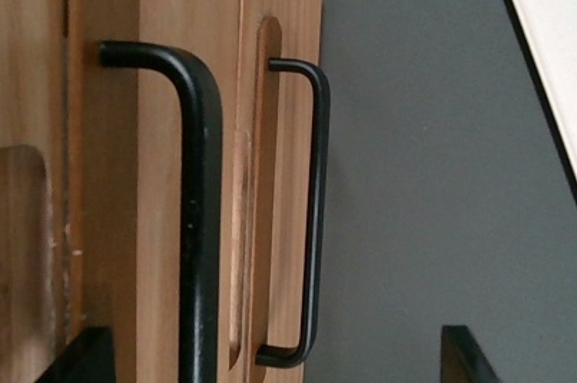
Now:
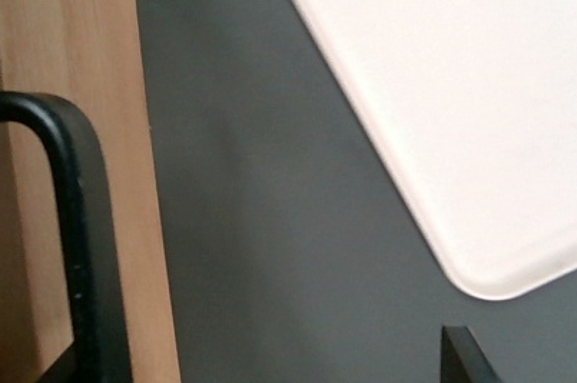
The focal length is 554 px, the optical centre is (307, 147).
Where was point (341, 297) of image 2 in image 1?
[492, 280]
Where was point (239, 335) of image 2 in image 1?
[381, 298]
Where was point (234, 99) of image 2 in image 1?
[419, 69]
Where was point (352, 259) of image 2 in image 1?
[511, 244]
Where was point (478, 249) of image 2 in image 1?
out of view
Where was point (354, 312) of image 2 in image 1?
[502, 295]
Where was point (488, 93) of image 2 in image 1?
out of view
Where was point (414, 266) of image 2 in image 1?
[574, 262]
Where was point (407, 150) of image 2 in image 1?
out of view
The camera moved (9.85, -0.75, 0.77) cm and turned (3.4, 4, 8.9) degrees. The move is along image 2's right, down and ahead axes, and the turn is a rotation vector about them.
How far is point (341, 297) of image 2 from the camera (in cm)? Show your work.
Same point in image 1: (492, 280)
Lens distortion: small
Corrected for the turn = (492, 280) rotated by (-3.4, -4, -8.9) degrees = (473, 285)
Parallax in x = 473 - 341 = 132 px
Pixels from centre = 473 - 307 = 166 px
Depth = (focal length · move right - pixels from centre · move ahead) / parallax = (554 · 9.85 - 166 · 0.77) / 132 = (5456.9 - 127.82) / 132 = 5329.08 / 132 = 40.4 cm
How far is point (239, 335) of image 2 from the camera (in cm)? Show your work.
Same point in image 1: (381, 298)
Lens distortion: small
Corrected for the turn = (381, 298) rotated by (-3.4, -4, -8.9) degrees = (368, 322)
Parallax in x = 368 - 239 = 129 px
Pixels from centre = 368 - 307 = 61 px
Depth = (focal length · move right - pixels from centre · move ahead) / parallax = (554 · 9.85 - 61 · 0.77) / 129 = (5456.9 - 46.97) / 129 = 5409.93 / 129 = 41.9 cm
